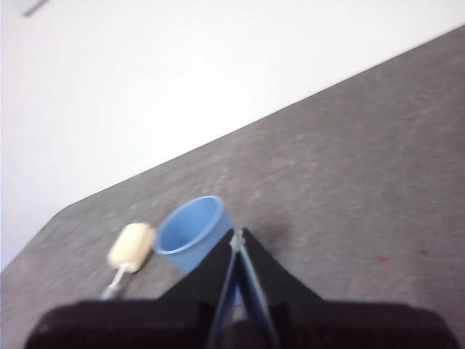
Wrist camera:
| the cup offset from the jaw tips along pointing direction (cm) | 21.7 |
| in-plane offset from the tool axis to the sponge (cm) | left 16.8, down 22.6 |
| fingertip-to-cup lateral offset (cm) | left 5.3 |
